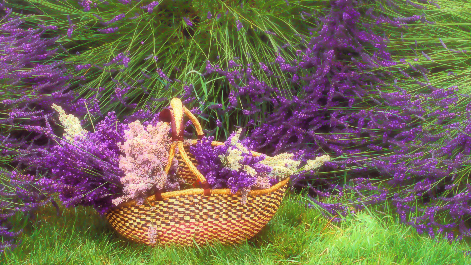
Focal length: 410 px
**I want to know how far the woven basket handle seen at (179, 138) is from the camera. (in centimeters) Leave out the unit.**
91.4

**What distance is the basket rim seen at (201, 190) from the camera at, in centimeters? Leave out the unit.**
89.0

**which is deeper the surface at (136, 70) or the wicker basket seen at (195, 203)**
surface at (136, 70)

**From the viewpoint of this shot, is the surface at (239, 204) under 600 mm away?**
No.

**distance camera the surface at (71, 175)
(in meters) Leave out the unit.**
0.886

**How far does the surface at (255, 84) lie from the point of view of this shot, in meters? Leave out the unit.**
1.078

